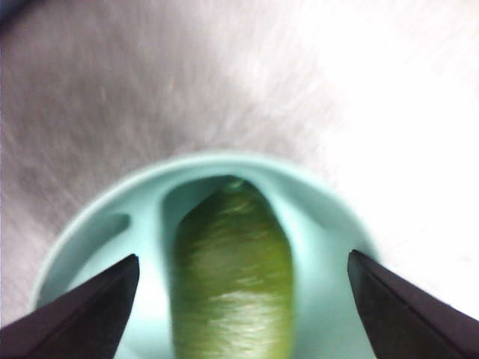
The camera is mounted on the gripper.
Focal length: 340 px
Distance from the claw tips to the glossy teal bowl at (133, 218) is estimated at six centimetres.
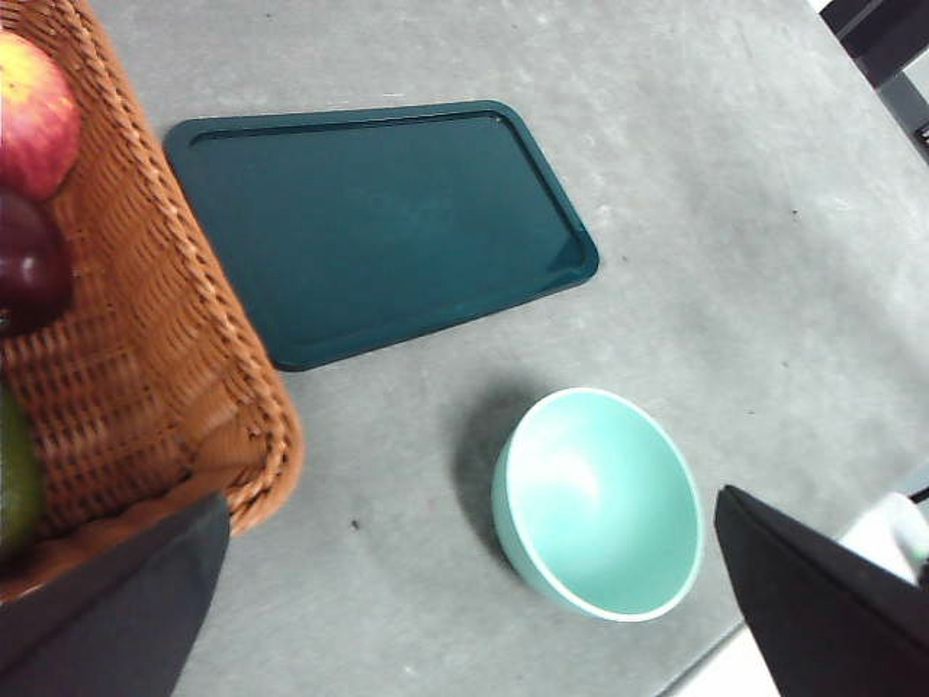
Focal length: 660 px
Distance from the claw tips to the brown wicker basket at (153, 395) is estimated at twenty-four centimetres.
